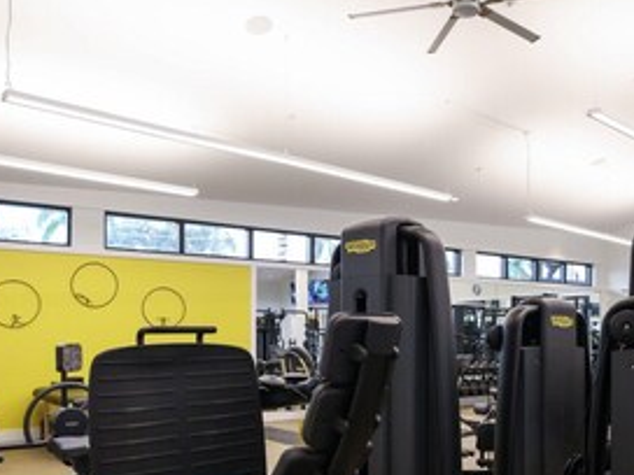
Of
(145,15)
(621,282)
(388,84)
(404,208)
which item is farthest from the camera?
(621,282)

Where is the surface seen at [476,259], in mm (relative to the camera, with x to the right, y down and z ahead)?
(3101, 467, 12031)

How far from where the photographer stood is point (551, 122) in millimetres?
8168

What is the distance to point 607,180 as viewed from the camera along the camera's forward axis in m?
10.3

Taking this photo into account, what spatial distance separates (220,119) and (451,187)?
13.3 ft

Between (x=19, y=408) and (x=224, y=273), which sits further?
(x=224, y=273)

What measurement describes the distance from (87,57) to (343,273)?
423 centimetres

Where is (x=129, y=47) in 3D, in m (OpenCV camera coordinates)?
(-1.54, -1.54, 5.83)

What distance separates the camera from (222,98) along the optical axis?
22.2 ft

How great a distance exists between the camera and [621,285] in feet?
45.0

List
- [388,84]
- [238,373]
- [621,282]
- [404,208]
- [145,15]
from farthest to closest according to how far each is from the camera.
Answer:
[621,282] > [404,208] > [388,84] > [145,15] > [238,373]

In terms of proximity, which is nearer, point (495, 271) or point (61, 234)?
point (61, 234)

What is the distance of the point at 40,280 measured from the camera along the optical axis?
320 inches

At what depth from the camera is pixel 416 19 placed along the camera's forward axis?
5955 mm

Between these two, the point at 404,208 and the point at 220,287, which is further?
the point at 404,208

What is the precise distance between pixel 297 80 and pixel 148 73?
4.58 ft

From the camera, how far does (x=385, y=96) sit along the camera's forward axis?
23.5 feet

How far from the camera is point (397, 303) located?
2.32 metres

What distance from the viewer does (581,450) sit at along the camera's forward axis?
2.86 metres

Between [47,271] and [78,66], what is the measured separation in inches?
124

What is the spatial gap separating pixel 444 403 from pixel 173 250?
7.31 meters

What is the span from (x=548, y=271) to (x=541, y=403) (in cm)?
1135

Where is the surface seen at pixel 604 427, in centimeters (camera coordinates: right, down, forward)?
(110, 72, 225)
